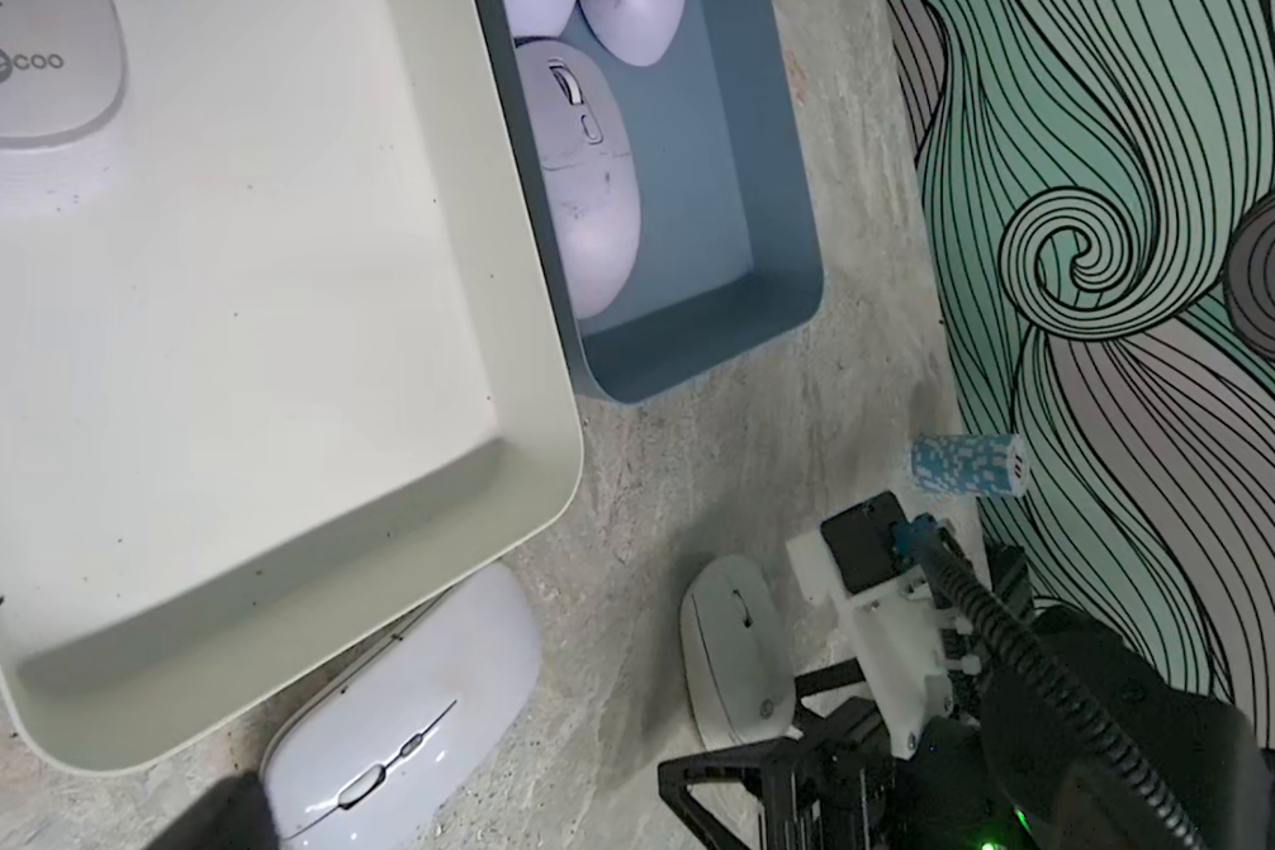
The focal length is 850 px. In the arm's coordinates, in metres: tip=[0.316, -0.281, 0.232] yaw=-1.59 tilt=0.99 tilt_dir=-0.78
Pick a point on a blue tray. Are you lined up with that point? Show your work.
Blue tray: at (723, 285)
Spot straight below the gripper: (109, 609)
Error right in the image ~ 0.276 m
Error up in the image ~ 0.131 m
Image right, in the arm's axes = (cos(yaw), sin(yaw)) = (cos(-1.59), sin(-1.59)) = (-0.019, -1.000)
Image up, in the arm's axes = (-sin(yaw), cos(yaw)) = (1.000, -0.019)
Move = error right * image right + error up * image up = 0.276 * (-0.019, -1.000) + 0.131 * (1.000, -0.019) = (0.126, -0.278) m
Target = tip + move = (0.316, -0.281) + (0.126, -0.278) = (0.442, -0.559) m
Length of the move = sqrt(0.126**2 + (-0.278)**2) = 0.305 m
Lined up (within 0.02 m)? 0.305 >= 0.02, so no
